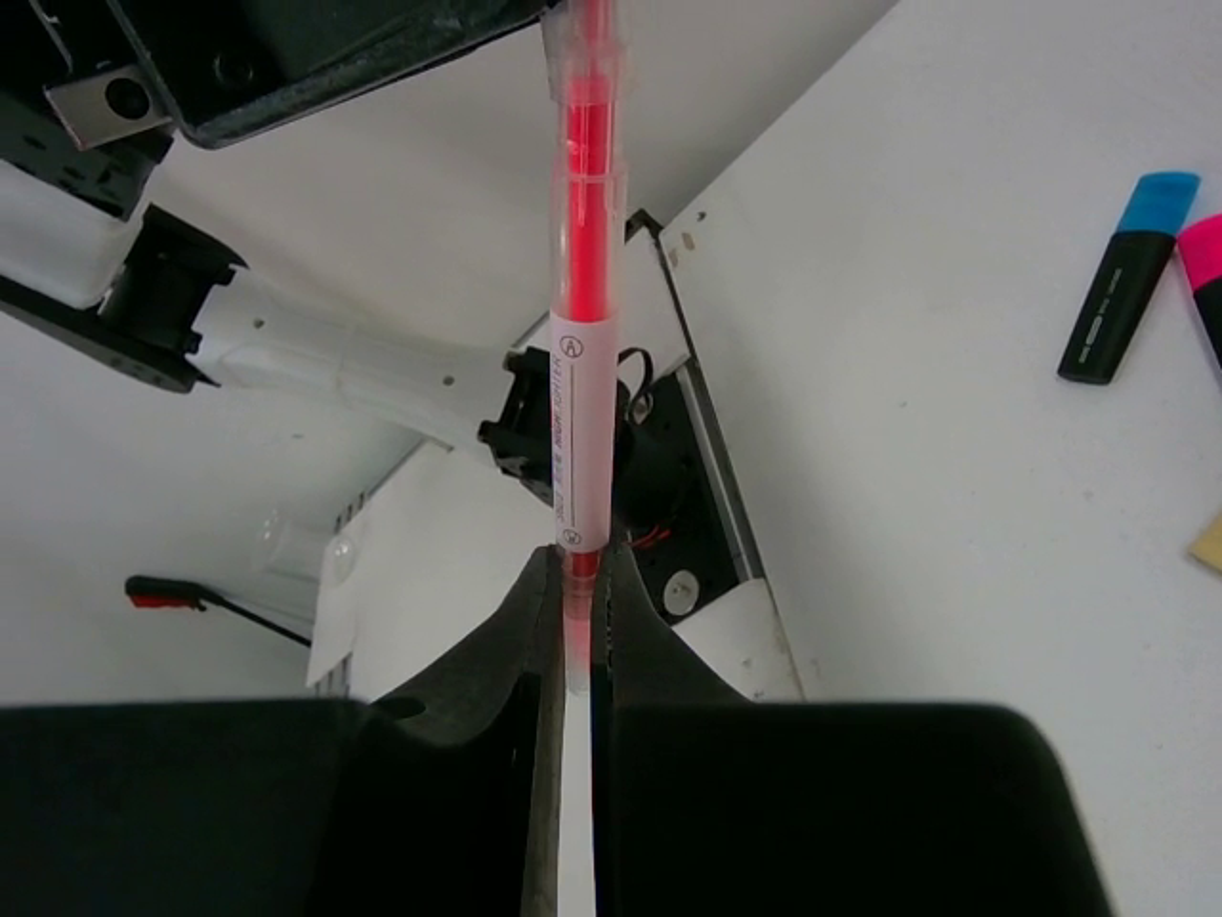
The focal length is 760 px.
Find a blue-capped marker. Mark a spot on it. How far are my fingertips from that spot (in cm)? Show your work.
Where the fingertips would meet: pixel (587, 561), depth ≈ 14.9 cm
Blue-capped marker: pixel (1156, 214), depth ≈ 34.2 cm
Ahead = object depth - fingertip depth = 34.2 - 14.9 = 19.3 cm
Right of the fingertips ≈ 25.4 cm
Down from the fingertips ≈ -13.3 cm
Total distance = sqrt(ahead^2 + right^2 + down^2) = sqrt(19.3^2 + 25.4^2 + (-13.3)^2) = 34.6 cm
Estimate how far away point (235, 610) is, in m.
1.103
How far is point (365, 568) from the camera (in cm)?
88.9
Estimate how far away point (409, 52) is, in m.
0.086
